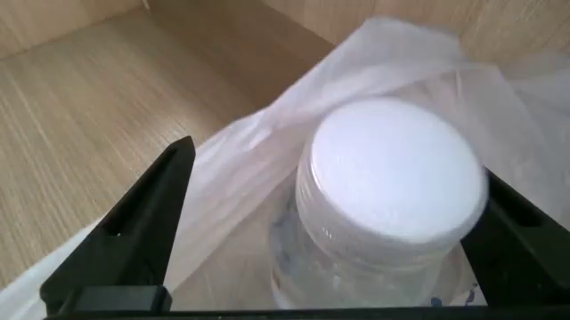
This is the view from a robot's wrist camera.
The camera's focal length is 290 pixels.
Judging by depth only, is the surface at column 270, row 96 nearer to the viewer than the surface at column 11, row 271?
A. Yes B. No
B.
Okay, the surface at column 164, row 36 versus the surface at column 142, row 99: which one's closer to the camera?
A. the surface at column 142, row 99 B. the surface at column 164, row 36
A.
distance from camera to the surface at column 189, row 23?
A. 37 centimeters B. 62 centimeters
A.
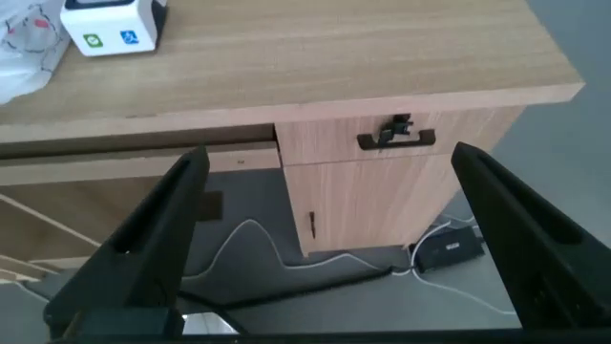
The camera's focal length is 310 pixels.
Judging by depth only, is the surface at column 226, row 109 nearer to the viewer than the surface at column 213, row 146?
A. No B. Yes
B.
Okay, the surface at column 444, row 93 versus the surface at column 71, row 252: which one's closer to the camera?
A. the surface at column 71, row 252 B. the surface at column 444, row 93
B.
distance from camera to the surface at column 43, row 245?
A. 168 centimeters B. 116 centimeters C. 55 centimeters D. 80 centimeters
D.
